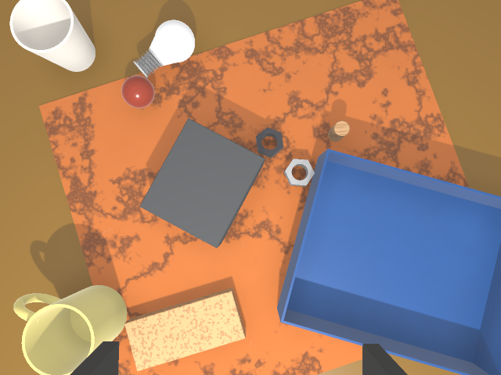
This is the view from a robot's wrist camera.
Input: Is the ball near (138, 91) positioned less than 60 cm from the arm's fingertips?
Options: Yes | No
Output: Yes
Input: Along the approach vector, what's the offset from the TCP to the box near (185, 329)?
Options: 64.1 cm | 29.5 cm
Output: 29.5 cm
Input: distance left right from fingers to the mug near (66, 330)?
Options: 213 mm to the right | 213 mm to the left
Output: 213 mm to the left
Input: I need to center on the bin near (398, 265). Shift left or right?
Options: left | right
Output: right
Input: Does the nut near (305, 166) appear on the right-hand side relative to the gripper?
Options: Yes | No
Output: Yes
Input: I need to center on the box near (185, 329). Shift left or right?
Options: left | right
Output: left
